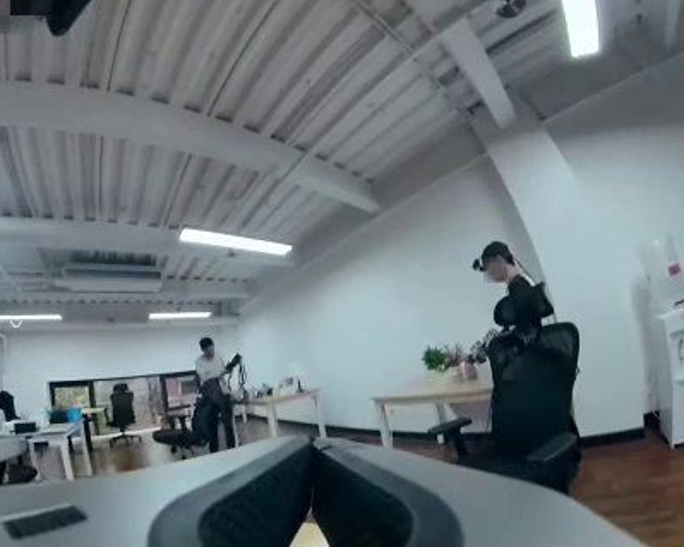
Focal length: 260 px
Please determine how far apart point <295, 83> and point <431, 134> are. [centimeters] distance from point <295, 83> to point <431, 134> is roughly 141 cm
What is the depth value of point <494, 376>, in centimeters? Point <494, 376> sits 122 cm from the camera.
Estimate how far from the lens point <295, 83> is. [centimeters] The depth of point <295, 83> is 167 cm.
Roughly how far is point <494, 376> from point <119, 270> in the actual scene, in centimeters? The distance of point <494, 376> from point <119, 270> is about 423 cm.
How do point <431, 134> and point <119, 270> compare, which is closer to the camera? Between point <431, 134> and point <119, 270>, the one that comes first in depth is point <431, 134>.
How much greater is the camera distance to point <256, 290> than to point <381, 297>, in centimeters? Taking point <381, 297> as the reference, point <256, 290> is farther away by 197 cm.
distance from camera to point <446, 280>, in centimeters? The range from the camera to point <446, 280> is 252 cm.
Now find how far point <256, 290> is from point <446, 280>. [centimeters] Measured in 3D, the distance from point <446, 280> to point <256, 290> is 371 cm.
